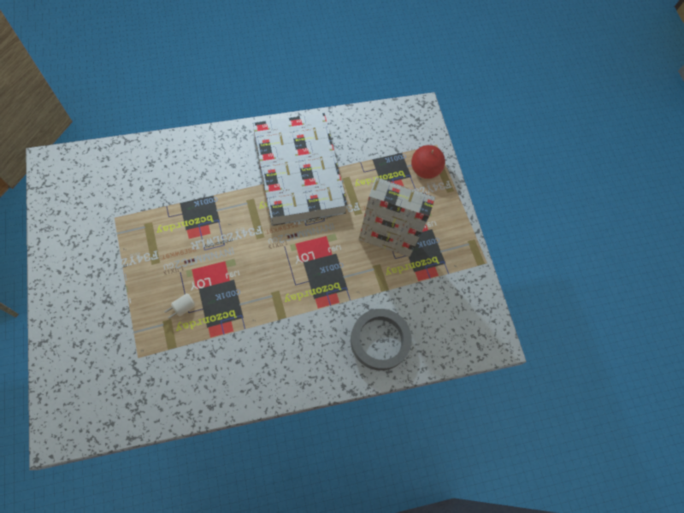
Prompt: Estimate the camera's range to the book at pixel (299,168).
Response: Approximately 103.3 cm

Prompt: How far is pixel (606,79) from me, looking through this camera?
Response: Approximately 227.2 cm

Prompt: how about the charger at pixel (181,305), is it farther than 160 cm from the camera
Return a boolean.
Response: False

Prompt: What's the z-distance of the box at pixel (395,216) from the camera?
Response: Approximately 89.7 cm

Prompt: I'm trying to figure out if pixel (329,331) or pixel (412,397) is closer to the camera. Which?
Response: Pixel (329,331)

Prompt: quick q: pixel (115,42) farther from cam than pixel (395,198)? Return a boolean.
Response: True

